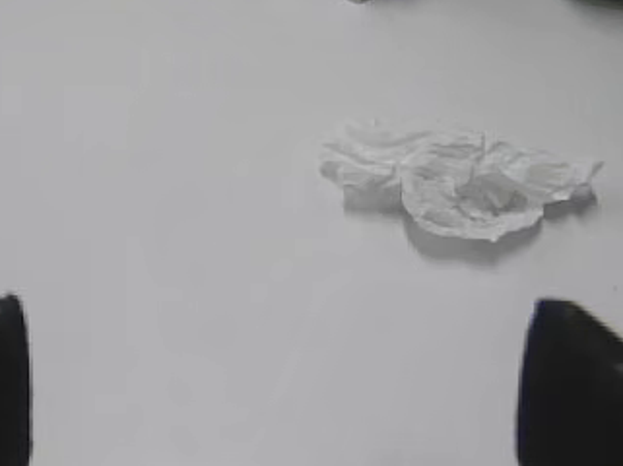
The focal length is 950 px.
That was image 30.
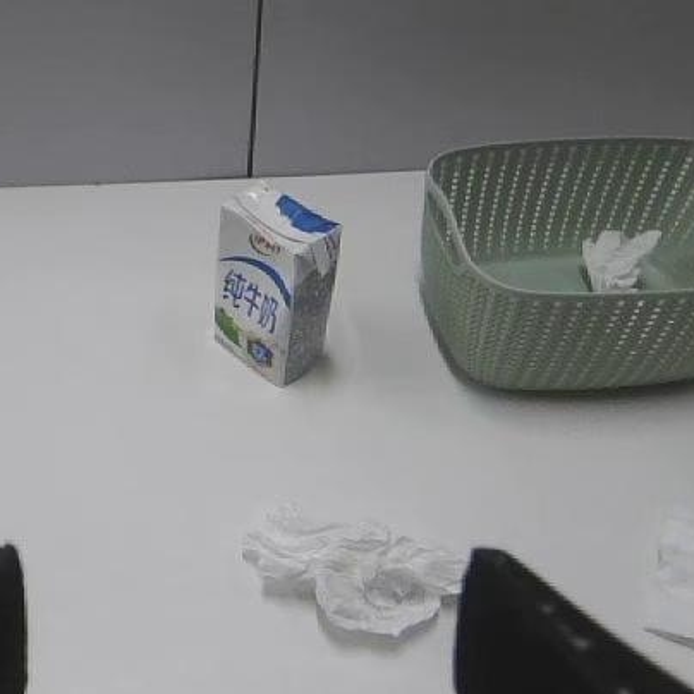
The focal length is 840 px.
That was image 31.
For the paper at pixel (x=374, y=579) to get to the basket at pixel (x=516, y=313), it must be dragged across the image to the right.
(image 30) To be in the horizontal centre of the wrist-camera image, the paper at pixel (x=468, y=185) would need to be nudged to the left.
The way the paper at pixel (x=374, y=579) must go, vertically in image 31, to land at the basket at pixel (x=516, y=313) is up.
